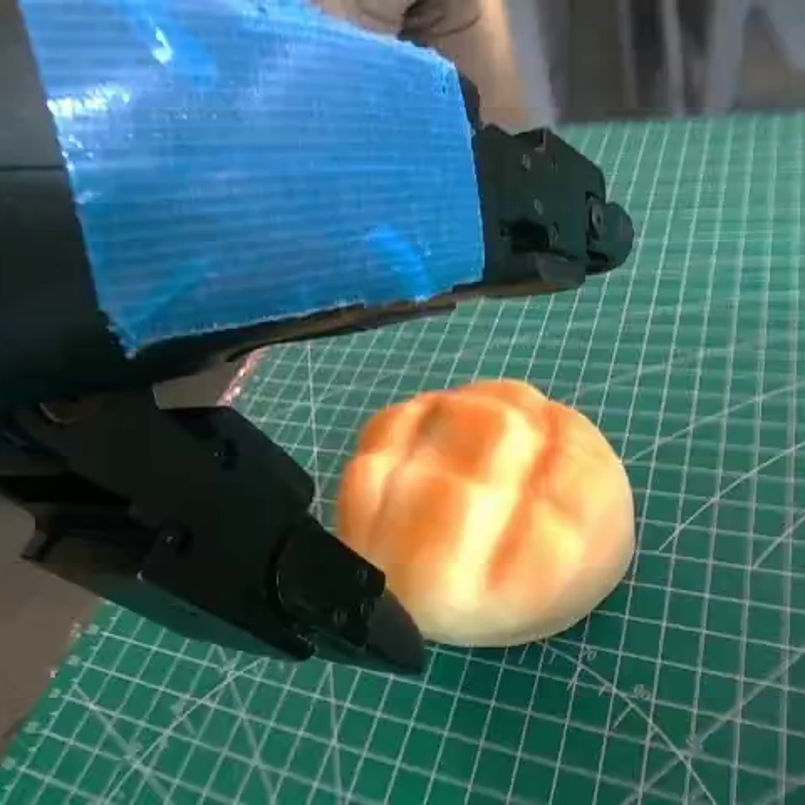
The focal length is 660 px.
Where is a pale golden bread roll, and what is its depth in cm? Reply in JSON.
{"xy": [487, 495], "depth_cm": 14.9}
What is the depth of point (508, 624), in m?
0.146
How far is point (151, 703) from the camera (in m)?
0.185
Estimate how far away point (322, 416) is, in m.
0.245
